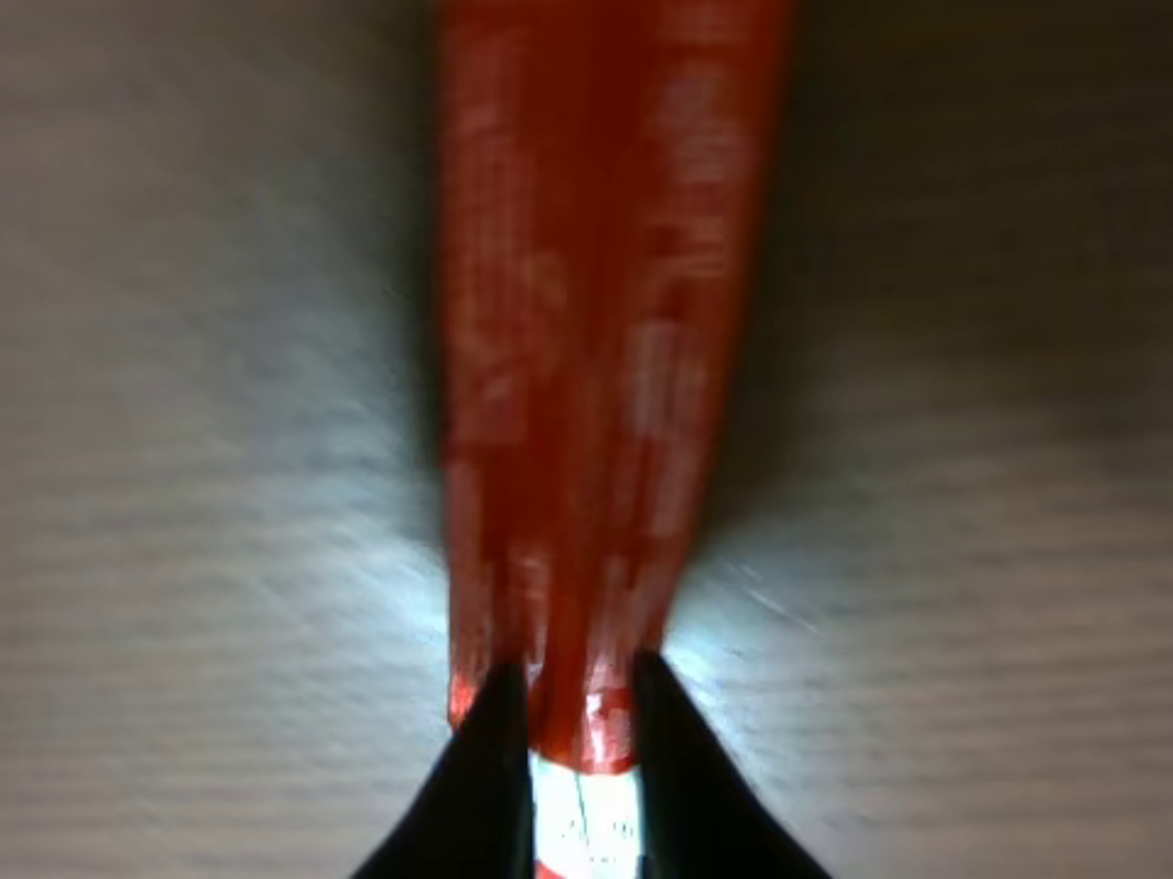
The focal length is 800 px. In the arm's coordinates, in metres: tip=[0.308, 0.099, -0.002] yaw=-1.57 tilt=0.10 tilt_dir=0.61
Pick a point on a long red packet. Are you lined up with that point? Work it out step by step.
Long red packet: pixel (607, 94)
Going straight down, the gripper lands at: (561, 691)
Gap right in the picture ≈ 0.004 m
Gap up in the picture ≈ 0.070 m
Picture right, in the arm's axes = (cos(yaw), sin(yaw)) = (cos(-1.57), sin(-1.57)) = (0.001, -1.000)
Picture up, in the arm's axes = (-sin(yaw), cos(yaw)) = (1.000, 0.001)
Move = gap right × picture right + gap up × picture up = 0.004 × (0.001, -1.000) + 0.070 × (1.000, 0.001) = (0.070, -0.004) m
Goal = tip + move = (0.308, 0.099) + (0.070, -0.004) = (0.378, 0.095) m
Length of the move = √(0.070² + (-0.004)²) = 0.070 m
Lined up (within 0.02 m)? 0.070 ≥ 0.02, so no
